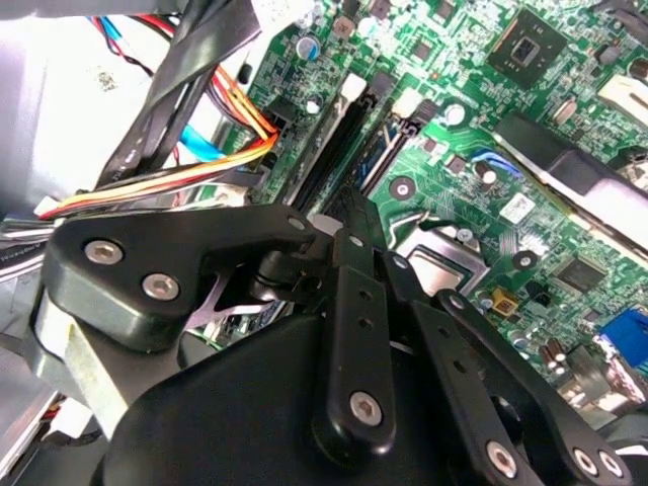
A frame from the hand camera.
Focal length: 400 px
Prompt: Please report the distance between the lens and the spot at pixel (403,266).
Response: About 13.0 cm.

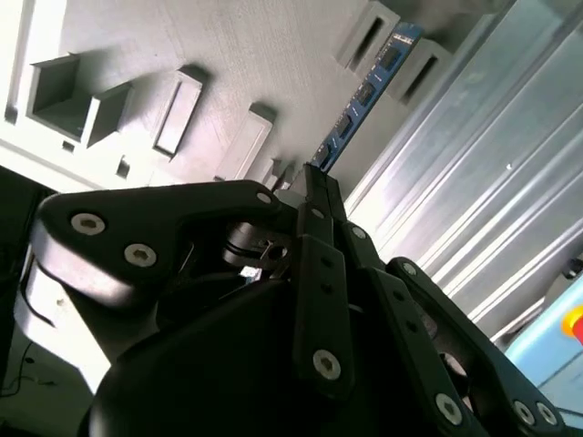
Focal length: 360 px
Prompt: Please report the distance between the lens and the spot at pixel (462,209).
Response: About 26.8 cm.

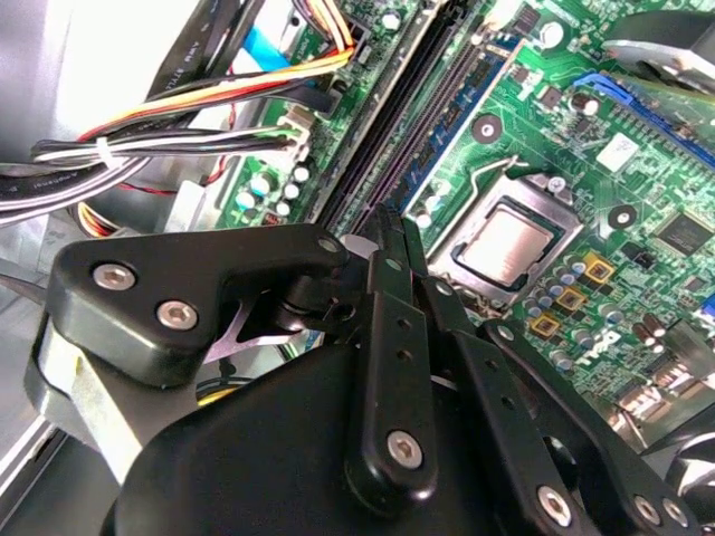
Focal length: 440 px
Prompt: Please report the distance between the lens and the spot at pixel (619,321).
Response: About 21.3 cm.

